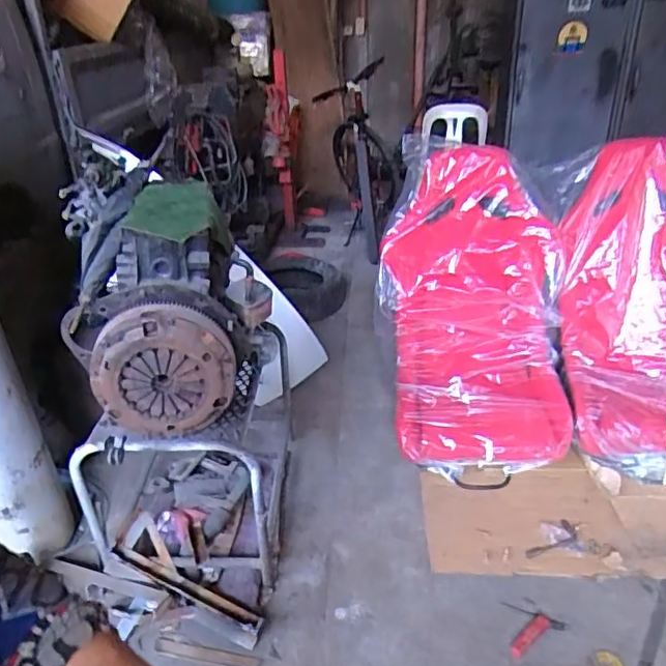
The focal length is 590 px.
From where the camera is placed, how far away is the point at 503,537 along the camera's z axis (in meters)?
1.709

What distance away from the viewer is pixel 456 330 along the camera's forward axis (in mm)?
2074

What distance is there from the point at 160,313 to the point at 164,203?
39.7 centimetres

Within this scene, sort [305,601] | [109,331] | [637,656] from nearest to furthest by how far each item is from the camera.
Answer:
1. [109,331]
2. [637,656]
3. [305,601]

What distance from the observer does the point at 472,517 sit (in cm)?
180.0

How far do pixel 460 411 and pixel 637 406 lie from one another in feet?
1.713

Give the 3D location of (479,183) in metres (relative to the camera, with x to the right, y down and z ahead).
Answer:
(0.468, -0.477, 1.973)

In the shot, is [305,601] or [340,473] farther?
[340,473]

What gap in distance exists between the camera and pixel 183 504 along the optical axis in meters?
1.753

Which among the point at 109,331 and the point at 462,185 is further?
the point at 462,185

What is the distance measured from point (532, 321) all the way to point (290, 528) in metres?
1.067

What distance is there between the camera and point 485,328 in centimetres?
208.0

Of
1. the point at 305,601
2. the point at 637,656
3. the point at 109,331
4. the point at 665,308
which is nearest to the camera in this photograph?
the point at 109,331

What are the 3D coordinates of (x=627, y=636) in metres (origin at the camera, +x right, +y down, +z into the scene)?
(0.706, 0.730, 1.411)

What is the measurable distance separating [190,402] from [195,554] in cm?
52.6

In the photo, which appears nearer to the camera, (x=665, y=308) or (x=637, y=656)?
(x=637, y=656)

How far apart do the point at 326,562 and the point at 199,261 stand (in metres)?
0.944

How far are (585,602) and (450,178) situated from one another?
1309 millimetres

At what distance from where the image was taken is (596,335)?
6.642 feet

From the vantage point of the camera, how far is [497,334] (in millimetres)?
2072

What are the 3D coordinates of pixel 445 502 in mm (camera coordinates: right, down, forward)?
(355, 537, 1856)

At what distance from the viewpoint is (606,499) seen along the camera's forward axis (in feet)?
6.012

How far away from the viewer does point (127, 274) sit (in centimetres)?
124.9
